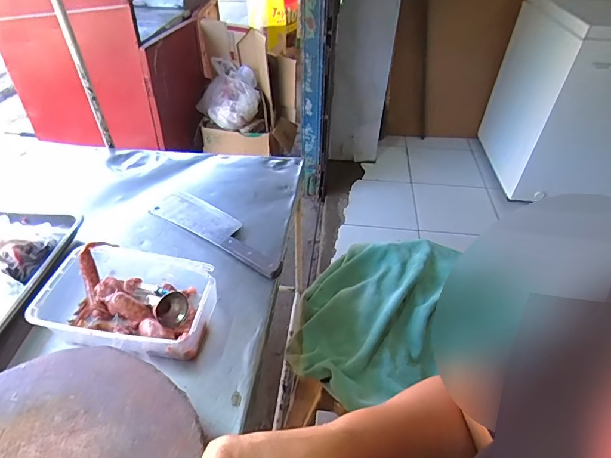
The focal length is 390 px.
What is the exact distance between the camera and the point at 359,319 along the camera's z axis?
2.484 feet

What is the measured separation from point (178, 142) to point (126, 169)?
0.93 metres

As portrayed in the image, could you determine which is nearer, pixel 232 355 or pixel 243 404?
pixel 243 404

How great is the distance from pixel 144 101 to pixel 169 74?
23.1 cm

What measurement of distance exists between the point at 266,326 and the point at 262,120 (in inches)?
53.71

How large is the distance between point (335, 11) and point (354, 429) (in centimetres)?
147.8

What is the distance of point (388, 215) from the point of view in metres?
1.84

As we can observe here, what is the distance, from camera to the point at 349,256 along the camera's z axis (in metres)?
0.90

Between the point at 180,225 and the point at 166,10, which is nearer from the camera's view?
the point at 180,225

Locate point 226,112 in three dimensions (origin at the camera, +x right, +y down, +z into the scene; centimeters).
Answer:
(-35.8, -52.9, 175.6)

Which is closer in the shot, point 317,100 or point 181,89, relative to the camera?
point 317,100

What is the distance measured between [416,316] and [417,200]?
1297 millimetres

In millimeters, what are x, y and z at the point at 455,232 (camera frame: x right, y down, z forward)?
(726, 16, 1874)

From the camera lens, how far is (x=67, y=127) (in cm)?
160.9

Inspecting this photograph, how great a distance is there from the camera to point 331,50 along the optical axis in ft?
4.84

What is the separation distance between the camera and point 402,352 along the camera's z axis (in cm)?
72.1

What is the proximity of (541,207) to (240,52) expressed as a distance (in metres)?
1.59

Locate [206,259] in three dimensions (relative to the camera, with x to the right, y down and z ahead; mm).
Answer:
(-189, 59, 740)

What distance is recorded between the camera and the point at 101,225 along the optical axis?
0.82 meters

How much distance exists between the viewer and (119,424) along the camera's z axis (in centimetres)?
43.2

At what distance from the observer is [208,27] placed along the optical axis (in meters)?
1.75

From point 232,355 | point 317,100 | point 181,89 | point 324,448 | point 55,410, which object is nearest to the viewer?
point 324,448

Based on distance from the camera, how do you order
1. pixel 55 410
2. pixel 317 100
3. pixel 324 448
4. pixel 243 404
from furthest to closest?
1. pixel 317 100
2. pixel 243 404
3. pixel 55 410
4. pixel 324 448
